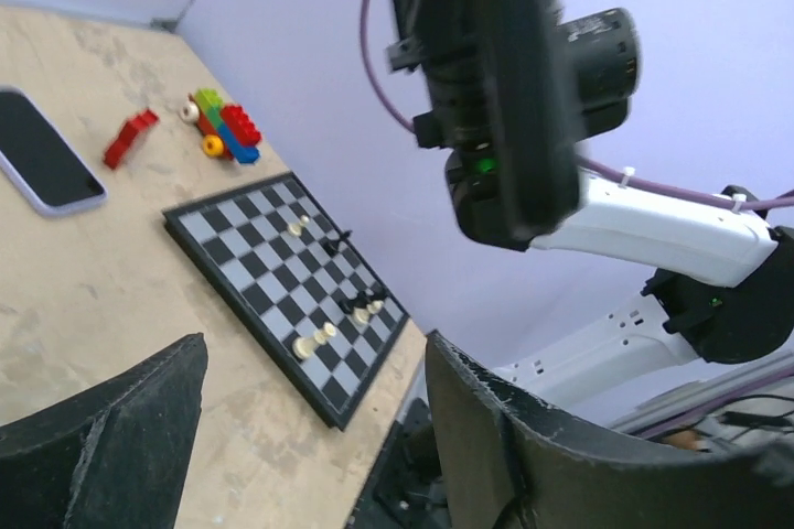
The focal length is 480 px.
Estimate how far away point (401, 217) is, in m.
0.819
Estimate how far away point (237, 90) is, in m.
0.857
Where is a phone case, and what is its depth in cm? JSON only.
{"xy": [77, 206], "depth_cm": 45.4}
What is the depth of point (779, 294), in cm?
36.6
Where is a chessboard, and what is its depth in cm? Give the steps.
Location: (269, 269)
Opposite edges: (223, 193), (373, 377)
Apparent size = sqrt((373 - 223)^2 + (377 - 193)^2) = 237 px
Real size: about 31.1 cm
Depth = focal length * real size / apparent size = 480 * 31.1 / 237 = 63.0 cm
